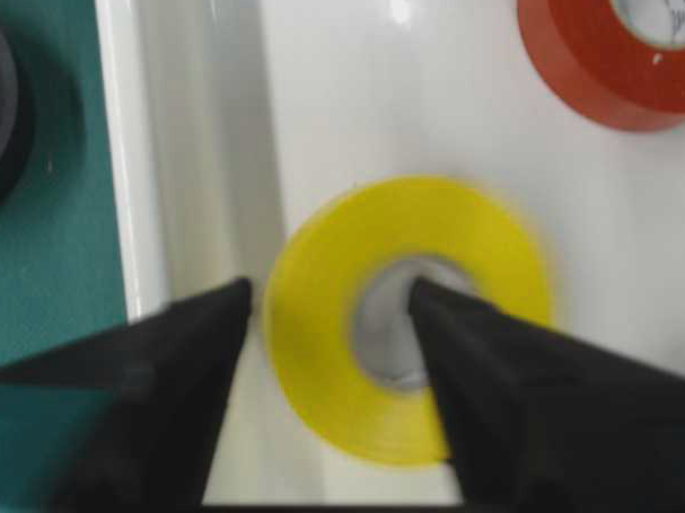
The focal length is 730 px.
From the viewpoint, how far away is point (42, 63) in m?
0.20

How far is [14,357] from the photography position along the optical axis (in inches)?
7.58

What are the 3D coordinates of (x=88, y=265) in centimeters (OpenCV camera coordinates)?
(-6.9, 0.2, 19.8)

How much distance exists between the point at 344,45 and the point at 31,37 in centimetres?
8.8

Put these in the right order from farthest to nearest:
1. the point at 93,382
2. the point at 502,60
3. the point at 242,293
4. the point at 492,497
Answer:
1. the point at 502,60
2. the point at 242,293
3. the point at 492,497
4. the point at 93,382

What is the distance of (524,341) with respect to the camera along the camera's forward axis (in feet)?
0.35

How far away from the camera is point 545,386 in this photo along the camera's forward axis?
0.295ft

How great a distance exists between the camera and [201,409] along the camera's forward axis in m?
0.13

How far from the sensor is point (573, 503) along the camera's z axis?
0.08 metres

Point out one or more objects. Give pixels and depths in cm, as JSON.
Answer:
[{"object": "yellow roll", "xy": [410, 363], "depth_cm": 20.1}]

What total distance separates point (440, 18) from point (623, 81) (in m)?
0.06

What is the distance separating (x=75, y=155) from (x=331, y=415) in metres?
0.10

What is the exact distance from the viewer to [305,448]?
197mm

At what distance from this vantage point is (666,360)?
8.62 inches

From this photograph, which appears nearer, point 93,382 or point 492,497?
point 93,382

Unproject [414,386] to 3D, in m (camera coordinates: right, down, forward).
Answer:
(0.019, 0.034, 0.191)

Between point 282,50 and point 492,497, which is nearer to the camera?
point 492,497

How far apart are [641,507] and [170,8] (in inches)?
6.60
